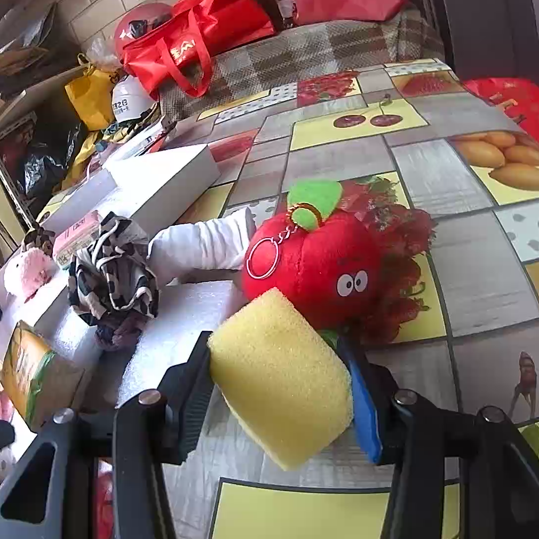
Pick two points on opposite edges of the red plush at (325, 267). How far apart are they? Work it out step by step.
Actual size ≈ 6.4 cm
Edge pixels: (254, 235), (378, 291)
Size in the image = sqrt((378 - 254)^2 + (291 - 235)^2) = 136 px
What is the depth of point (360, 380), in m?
0.09
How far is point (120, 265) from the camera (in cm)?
16.3
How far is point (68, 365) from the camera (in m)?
0.13
